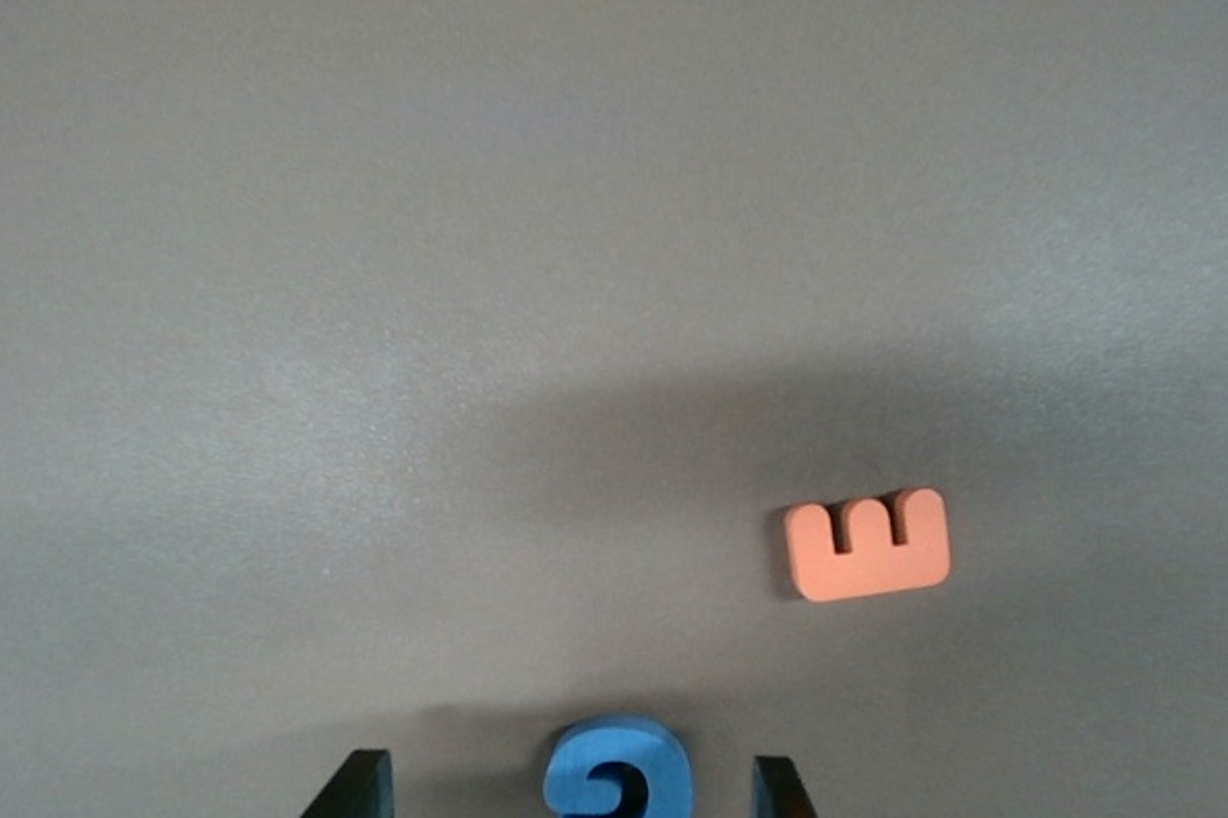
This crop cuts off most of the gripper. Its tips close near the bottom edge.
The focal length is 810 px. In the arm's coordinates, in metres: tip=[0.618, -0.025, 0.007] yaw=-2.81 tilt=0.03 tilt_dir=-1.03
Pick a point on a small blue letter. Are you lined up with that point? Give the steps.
Small blue letter: at (618, 787)
Where the gripper would land: (573, 794)
Gap right in the picture ≈ 0.010 m
Gap up in the picture ≈ 0.001 m
Picture right, in the arm's axes = (cos(yaw), sin(yaw)) = (cos(-2.81), sin(-2.81)) = (-0.946, -0.326)
Picture up, in the arm's axes = (-sin(yaw), cos(yaw)) = (0.326, -0.946)
Move = gap right × picture right + gap up × picture up = 0.010 × (-0.946, -0.326) + 0.001 × (0.326, -0.946) = (-0.009, -0.004) m
Target = tip + move = (0.618, -0.025) + (-0.009, -0.004) = (0.609, -0.029) m
Length of the move = √((-0.009)² + (-0.004)²) = 0.010 m
Lined up (within 0.02 m)? 0.010 < 0.02, so yes
